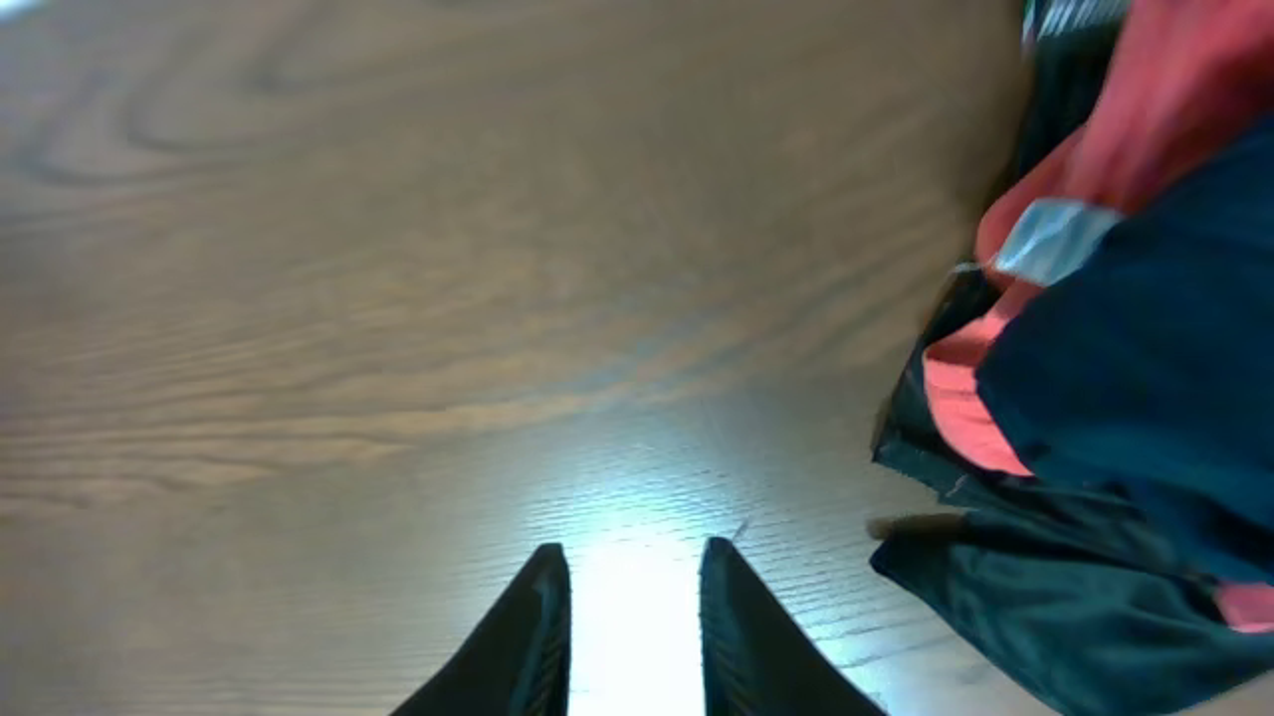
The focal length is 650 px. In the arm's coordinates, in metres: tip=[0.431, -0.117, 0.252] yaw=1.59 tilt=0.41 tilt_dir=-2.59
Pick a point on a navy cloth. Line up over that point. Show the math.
Navy cloth: at (1125, 374)
Where the gripper would land: (738, 381)
Error right in the picture ≈ 0.121 m
Error up in the picture ≈ 0.023 m
Picture right, in the arm's axes = (cos(yaw), sin(yaw)) = (cos(1.59), sin(1.59)) = (-0.019, 1.000)
Picture up, in the arm's axes = (-sin(yaw), cos(yaw)) = (-1.000, -0.019)
Move = error right × picture right + error up × picture up = 0.121 × (-0.019, 1.000) + 0.023 × (-1.000, -0.019) = (-0.025, 0.121) m
Goal = tip + move = (0.431, -0.117) + (-0.025, 0.121) = (0.406, 0.004) m
Length of the move = √((-0.025)² + 0.121²) = 0.124 m
Lined up before the move (within 0.02 m)? 0.124 ≥ 0.02, so no
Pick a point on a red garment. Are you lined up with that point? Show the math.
Red garment: at (1187, 92)
Where the gripper would land: (738, 381)
Error right in the picture ≈ 0.155 m
Error up in the picture ≈ 0.116 m
Picture right, in the arm's axes = (cos(yaw), sin(yaw)) = (cos(1.59), sin(1.59)) = (-0.019, 1.000)
Picture up, in the arm's axes = (-sin(yaw), cos(yaw)) = (-1.000, -0.019)
Move = error right × picture right + error up × picture up = 0.155 × (-0.019, 1.000) + 0.116 × (-1.000, -0.019) = (-0.119, 0.153) m
Goal = tip + move = (0.431, -0.117) + (-0.119, 0.153) = (0.312, 0.036) m
Length of the move = √((-0.119)² + 0.153²) = 0.194 m
Lined up (within 0.02 m)? 0.194 ≥ 0.02, so no
